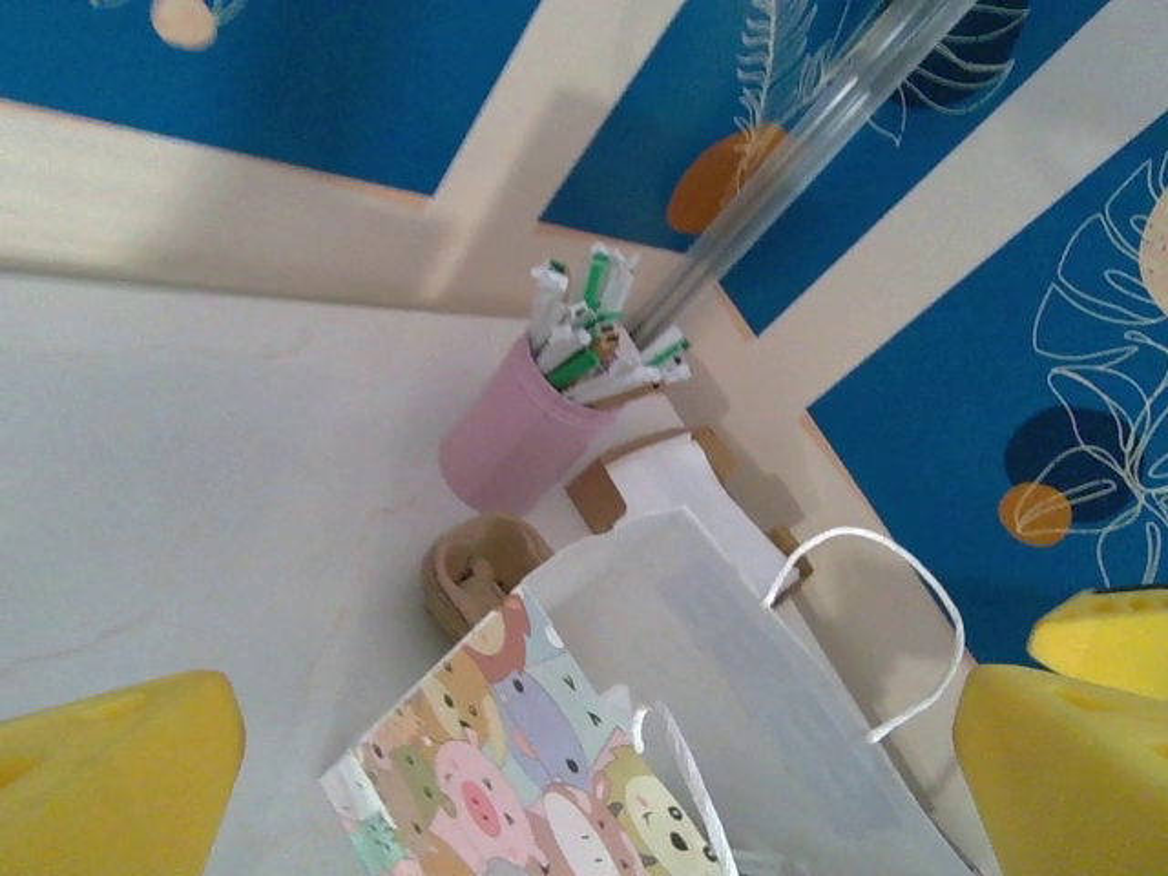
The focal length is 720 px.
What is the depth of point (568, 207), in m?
0.753
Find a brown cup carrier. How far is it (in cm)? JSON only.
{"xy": [480, 561], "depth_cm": 56.6}
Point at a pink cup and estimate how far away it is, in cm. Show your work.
Position in the image: (521, 437)
Edge pixels: (475, 403), (565, 475)
Apparent size = √((565 - 475)² + (475 - 403)²) = 115 px
True size ≈ 9.7 cm
Distance from the camera = focal length · true size / apparent size = 720 · 9.7 / 115 = 60.7 cm
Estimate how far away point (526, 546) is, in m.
0.561
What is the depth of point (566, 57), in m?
0.599
